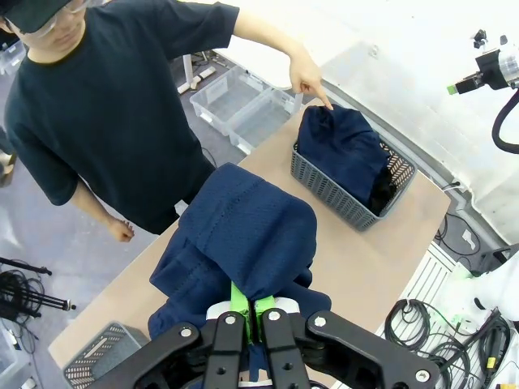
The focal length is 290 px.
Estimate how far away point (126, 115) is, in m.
0.570
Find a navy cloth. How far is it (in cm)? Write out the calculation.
Position in the image: (337, 141)
Edge pixels: (304, 113), (380, 173)
Size in the image = √((380 - 304)² + (173 - 113)²) = 97 px
Physical size ≈ 25.7 cm
Distance = focal length · physical size / size in the image = 290 · 25.7 / 97 = 76.8 cm
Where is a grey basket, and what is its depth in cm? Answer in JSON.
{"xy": [117, 340], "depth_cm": 61.9}
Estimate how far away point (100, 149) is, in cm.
57.3
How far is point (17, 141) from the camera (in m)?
0.444
